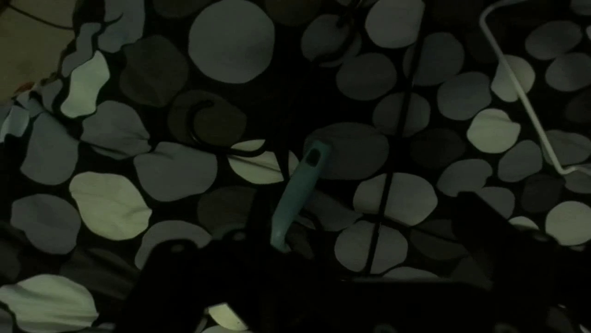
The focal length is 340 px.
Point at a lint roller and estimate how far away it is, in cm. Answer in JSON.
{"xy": [299, 199], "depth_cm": 36.4}
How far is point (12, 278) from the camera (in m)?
0.427
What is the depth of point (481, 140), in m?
0.386
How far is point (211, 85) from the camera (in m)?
0.358
